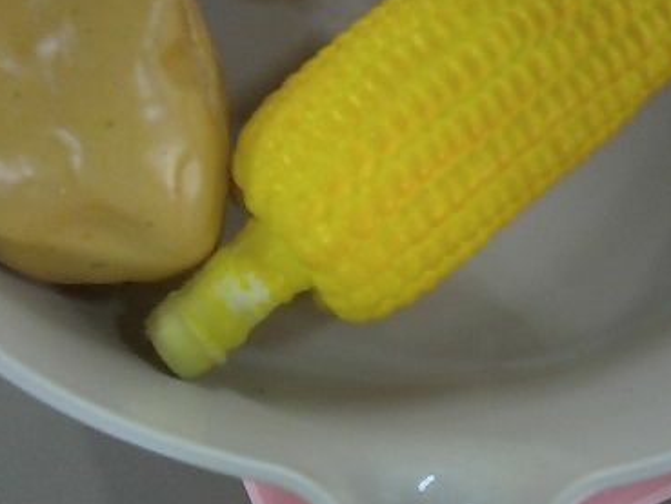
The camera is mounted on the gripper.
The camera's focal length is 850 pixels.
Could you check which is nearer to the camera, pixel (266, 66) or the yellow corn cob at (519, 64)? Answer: The closer one is the yellow corn cob at (519, 64).
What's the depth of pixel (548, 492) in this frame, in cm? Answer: 13.9 cm from the camera.
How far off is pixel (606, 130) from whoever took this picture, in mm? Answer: Around 167 mm.
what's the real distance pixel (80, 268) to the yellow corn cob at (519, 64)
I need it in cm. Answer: Approximately 8.9 cm.
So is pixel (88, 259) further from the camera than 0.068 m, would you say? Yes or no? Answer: yes
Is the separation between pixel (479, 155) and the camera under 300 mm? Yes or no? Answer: yes
